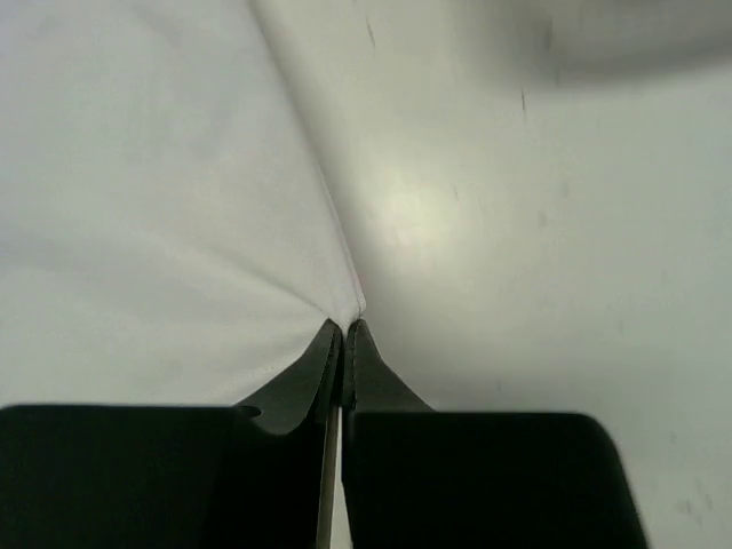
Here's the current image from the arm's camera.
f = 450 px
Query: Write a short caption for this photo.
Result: A robot gripper pinches the edge of a white cloth above a pale, scuffed surface.
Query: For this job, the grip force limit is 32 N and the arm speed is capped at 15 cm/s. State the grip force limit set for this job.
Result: The grip force limit for this job is 32 N.
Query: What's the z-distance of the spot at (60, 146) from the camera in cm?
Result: 27.5
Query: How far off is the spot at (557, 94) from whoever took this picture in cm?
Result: 27.0
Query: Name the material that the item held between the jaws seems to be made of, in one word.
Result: Fabric
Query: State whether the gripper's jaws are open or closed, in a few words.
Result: Closed, pinching something
